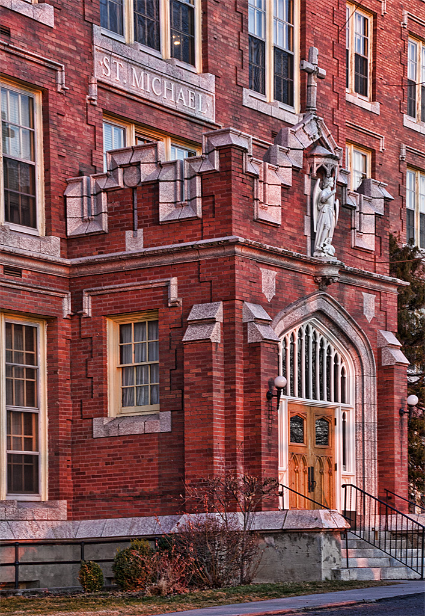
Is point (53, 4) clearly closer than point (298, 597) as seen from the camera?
No

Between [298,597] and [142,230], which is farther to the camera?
[142,230]

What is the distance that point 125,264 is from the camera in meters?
18.5

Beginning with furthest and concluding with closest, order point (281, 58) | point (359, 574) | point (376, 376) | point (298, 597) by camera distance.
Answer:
point (281, 58) → point (376, 376) → point (359, 574) → point (298, 597)

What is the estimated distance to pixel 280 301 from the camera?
728 inches

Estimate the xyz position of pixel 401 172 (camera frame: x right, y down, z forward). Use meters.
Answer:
(5.12, -3.65, 29.34)

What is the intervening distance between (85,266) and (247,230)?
302cm

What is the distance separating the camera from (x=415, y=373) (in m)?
25.0

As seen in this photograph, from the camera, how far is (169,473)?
17.6 metres

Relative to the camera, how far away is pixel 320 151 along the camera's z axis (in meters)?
19.5

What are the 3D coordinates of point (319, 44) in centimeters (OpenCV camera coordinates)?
(252, -621, 2558)

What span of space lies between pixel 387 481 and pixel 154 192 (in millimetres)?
7155

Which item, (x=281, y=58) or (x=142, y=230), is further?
(x=281, y=58)

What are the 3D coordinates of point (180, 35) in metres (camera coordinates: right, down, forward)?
(-0.65, -5.55, 22.16)

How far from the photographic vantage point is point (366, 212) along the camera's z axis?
20875 millimetres

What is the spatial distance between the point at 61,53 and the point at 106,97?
49.9 inches

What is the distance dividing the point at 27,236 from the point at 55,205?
0.86 meters

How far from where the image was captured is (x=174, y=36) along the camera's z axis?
22.0 metres

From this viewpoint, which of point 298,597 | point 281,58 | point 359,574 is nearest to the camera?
point 298,597

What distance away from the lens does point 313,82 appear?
20.6m

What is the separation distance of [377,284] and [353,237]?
1120 millimetres

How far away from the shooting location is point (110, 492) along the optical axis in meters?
18.1

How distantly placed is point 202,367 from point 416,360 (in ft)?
27.2
